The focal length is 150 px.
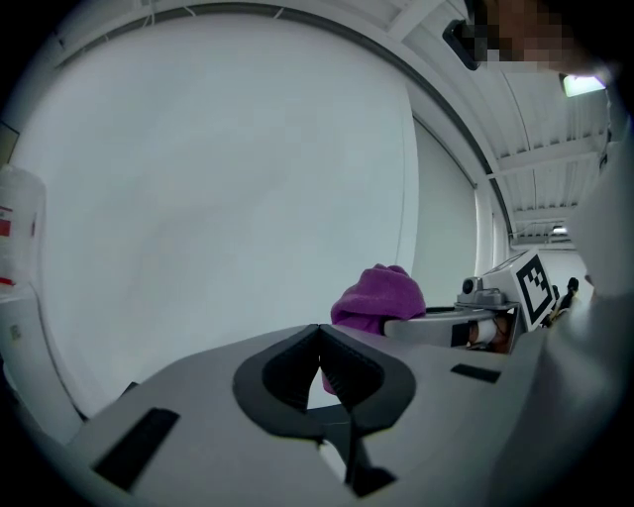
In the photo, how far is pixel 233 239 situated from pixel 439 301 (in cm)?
132.9

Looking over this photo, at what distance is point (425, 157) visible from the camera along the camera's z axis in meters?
0.90

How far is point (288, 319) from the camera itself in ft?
1.20

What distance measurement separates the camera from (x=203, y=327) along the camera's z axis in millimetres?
293

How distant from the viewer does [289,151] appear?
365mm

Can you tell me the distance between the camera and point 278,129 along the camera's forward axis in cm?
35.3

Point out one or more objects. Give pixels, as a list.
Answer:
- purple cloth (378,298)

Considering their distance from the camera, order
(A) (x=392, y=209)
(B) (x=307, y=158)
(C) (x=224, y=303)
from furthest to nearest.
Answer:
1. (A) (x=392, y=209)
2. (B) (x=307, y=158)
3. (C) (x=224, y=303)

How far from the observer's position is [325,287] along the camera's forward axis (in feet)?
1.31

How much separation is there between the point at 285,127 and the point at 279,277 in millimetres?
433

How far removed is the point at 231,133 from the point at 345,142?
0.35 meters

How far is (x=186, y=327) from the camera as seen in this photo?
0.28m

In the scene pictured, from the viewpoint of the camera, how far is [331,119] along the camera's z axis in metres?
0.41

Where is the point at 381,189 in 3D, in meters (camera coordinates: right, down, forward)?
(0.225, -0.222, 0.473)

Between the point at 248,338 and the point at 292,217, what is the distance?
0.33m

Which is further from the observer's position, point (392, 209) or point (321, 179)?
point (392, 209)

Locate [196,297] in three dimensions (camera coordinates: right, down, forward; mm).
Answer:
(-285, 105, 291)
